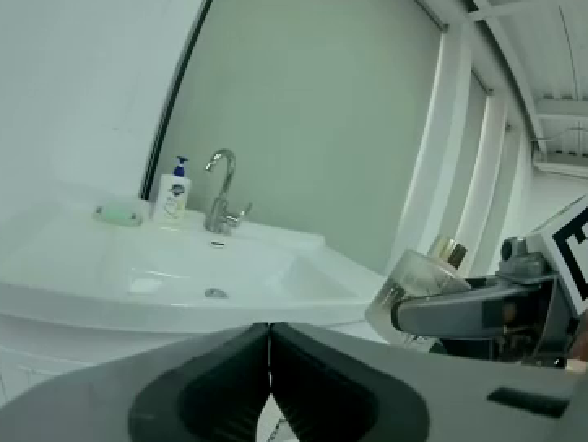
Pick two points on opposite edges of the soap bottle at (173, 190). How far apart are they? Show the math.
Actual span ≈ 20.4 cm
Opposite edges: (166, 222), (182, 156)
Apparent span = sqrt((182 - 166)^2 + (222 - 156)^2) = 68 px
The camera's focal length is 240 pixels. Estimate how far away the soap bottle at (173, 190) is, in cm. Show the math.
Distance = focal length * actual span / apparent span = 240 * 20.4 / 68 = 72.0 cm
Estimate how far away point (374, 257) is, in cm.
152.8
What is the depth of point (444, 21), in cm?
144.3
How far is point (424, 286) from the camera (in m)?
0.164
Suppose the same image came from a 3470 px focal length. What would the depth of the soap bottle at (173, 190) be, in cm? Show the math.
Distance = focal length * actual span / apparent span = 3470 * 20.4 / 68 = 1041.0 cm
